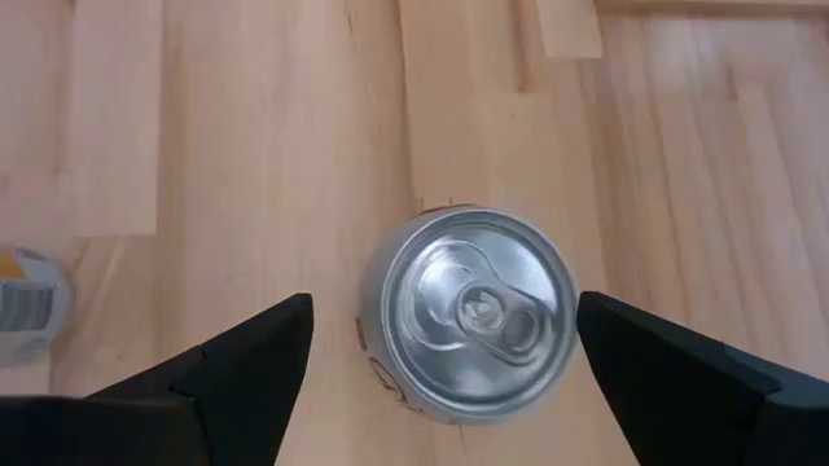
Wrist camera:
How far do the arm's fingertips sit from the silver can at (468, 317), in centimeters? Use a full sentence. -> From the fingertips, the distance to the silver can at (468, 317) comes to 0.5 centimeters.
